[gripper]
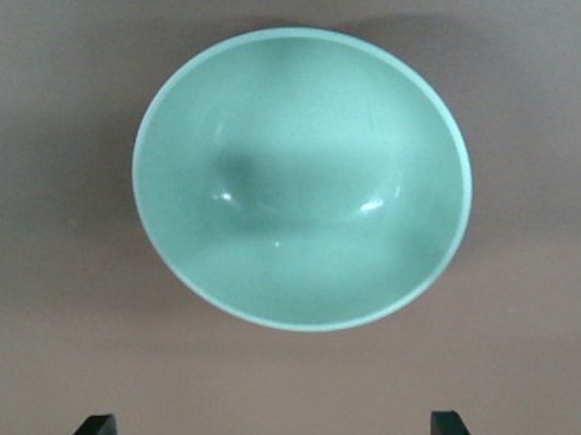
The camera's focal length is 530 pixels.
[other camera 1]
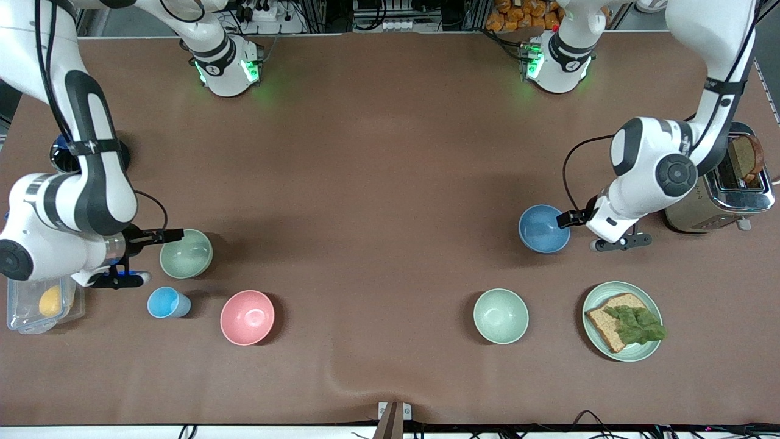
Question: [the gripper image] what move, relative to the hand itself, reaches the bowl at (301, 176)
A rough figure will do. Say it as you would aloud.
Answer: Right: one centimetre / up: seven centimetres / forward: ten centimetres

